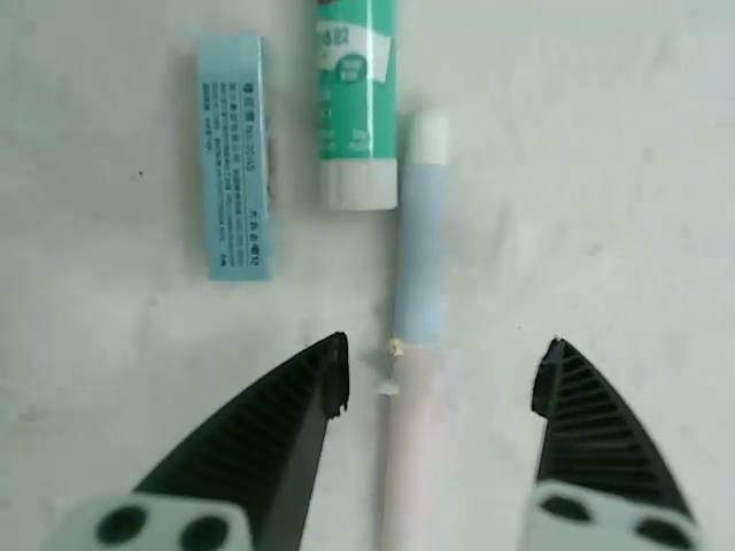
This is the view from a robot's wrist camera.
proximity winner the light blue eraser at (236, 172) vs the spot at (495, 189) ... The light blue eraser at (236, 172).
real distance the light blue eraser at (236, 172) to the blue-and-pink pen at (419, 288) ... 2.8 in.
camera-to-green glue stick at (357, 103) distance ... 6.0 in.
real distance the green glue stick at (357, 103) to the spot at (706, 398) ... 7.1 in.
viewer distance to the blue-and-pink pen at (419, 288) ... 7.1 in.
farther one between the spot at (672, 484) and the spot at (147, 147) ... The spot at (147, 147).
